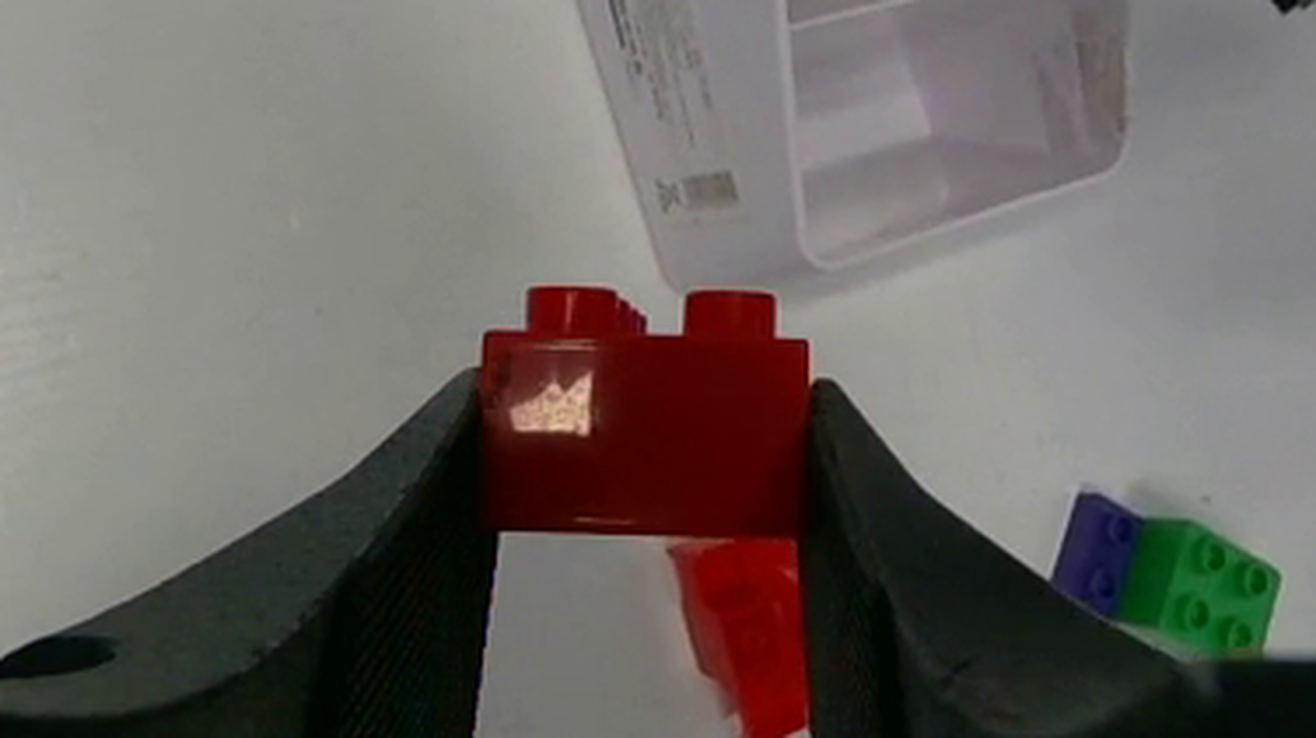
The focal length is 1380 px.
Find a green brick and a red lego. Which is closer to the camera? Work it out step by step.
Green brick: at (1202, 592), depth ≈ 36.6 cm
Red lego: at (617, 428), depth ≈ 12.8 cm
Compare the depths: 12.8 < 36.6
Closer: red lego
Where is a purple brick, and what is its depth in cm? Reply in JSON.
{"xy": [1100, 533], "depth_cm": 37.8}
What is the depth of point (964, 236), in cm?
38.4
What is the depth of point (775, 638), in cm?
32.2
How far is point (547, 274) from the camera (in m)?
0.332
